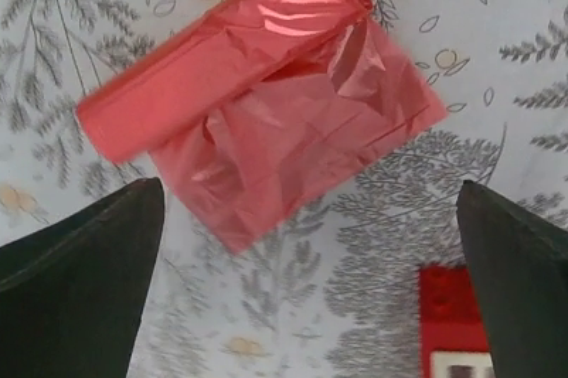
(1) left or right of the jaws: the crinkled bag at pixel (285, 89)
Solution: Compared with the jaws, the crinkled bag at pixel (285, 89) is off to the left.
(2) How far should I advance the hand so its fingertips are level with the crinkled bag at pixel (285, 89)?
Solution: Depth-wise, along the approach, the crinkled bag at pixel (285, 89) lies in front of the fingers by 0.062 m.
